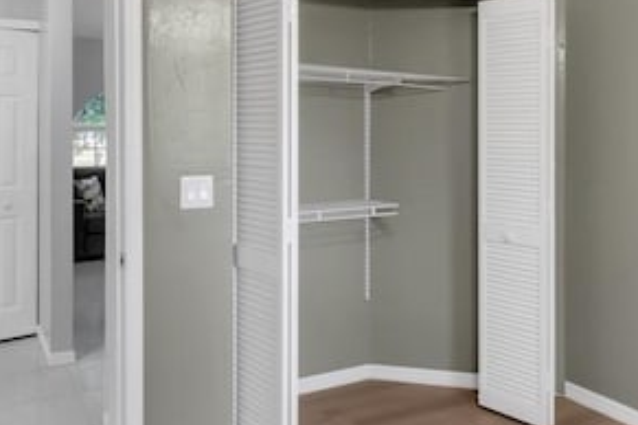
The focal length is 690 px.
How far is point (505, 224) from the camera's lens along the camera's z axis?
11.4 ft

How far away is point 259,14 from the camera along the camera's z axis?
2658 mm

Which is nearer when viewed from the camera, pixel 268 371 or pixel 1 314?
pixel 268 371

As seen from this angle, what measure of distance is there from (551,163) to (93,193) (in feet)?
20.5

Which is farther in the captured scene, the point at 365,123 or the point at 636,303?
the point at 365,123

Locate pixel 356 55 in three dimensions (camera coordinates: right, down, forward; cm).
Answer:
(22, -91, 393)

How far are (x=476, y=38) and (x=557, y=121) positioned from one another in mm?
643

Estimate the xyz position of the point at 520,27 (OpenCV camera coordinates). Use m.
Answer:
(0.99, -0.91, 3.26)

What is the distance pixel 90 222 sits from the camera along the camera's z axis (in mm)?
8158

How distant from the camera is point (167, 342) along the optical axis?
2766 millimetres

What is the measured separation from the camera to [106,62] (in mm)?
2663

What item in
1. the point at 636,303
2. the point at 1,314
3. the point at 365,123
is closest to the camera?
the point at 636,303

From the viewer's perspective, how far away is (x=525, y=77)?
129 inches

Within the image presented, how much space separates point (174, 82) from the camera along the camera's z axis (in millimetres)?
2679

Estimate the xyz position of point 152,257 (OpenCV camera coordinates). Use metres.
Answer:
(-0.63, 0.16, 2.70)

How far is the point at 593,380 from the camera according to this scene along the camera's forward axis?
11.8ft

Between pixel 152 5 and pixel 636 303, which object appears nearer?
pixel 152 5

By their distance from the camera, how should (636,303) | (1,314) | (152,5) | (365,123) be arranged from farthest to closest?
(1,314), (365,123), (636,303), (152,5)

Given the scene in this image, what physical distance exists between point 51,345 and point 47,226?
0.74m

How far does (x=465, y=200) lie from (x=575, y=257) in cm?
66

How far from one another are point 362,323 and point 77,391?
64.2 inches

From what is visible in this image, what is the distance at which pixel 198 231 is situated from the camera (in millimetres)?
2792

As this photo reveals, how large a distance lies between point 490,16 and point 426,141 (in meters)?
0.83
